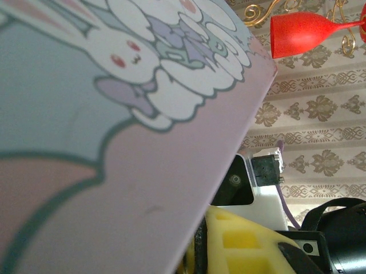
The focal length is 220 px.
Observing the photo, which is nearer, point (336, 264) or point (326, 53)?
point (336, 264)

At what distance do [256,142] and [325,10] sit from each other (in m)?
0.39

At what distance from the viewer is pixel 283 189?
59.1 cm

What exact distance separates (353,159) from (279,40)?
1.165 feet

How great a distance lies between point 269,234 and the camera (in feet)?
0.22

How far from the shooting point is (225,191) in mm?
177

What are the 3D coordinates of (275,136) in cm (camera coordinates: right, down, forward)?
(24.7, -0.2, 60.4)

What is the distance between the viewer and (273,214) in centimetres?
17.2

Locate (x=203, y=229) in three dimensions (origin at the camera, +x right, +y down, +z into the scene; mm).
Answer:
(6, 30, 73)

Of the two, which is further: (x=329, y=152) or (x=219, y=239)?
(x=329, y=152)

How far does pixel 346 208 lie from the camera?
0.21 meters

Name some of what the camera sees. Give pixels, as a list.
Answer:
- red glass (309,31)

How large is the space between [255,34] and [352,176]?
455 mm

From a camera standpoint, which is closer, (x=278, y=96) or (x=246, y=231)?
(x=246, y=231)

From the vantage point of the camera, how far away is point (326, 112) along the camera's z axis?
0.56 m

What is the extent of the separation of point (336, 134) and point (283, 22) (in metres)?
0.32

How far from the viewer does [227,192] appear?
17.6 cm

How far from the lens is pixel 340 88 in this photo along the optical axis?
556 mm
